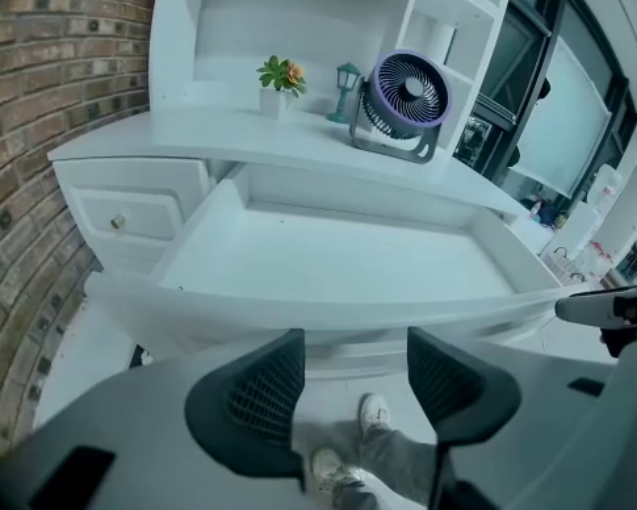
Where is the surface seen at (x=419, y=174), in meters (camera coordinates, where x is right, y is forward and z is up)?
(0.159, 0.272, 0.128)

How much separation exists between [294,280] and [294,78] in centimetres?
42.7

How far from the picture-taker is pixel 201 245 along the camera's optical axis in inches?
8.09

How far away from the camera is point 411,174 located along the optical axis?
0.262 m

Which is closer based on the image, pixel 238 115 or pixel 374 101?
pixel 374 101

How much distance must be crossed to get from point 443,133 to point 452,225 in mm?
372

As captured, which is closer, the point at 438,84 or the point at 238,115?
the point at 438,84

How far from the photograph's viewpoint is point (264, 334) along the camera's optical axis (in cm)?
10.1

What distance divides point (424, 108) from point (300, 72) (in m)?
0.293

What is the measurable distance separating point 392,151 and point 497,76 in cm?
154.5

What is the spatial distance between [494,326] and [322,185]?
1.071 feet

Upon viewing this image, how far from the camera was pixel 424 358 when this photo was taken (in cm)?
7.4

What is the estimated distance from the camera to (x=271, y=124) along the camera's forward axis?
0.367 meters

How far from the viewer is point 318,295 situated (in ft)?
0.829

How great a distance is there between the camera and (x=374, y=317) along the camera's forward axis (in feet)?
0.338

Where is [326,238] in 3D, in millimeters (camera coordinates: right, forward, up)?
(13, 331, 27)

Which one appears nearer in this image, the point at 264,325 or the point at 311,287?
the point at 264,325

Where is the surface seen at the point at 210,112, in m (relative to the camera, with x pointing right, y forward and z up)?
(-0.291, 0.417, 0.352)

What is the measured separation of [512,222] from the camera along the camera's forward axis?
313mm

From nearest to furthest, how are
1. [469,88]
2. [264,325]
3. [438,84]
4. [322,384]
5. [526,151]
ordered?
[264,325], [438,84], [469,88], [322,384], [526,151]

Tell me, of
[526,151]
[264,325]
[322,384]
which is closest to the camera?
[264,325]

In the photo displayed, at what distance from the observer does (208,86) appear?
0.577 m

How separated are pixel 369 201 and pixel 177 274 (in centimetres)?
33.4
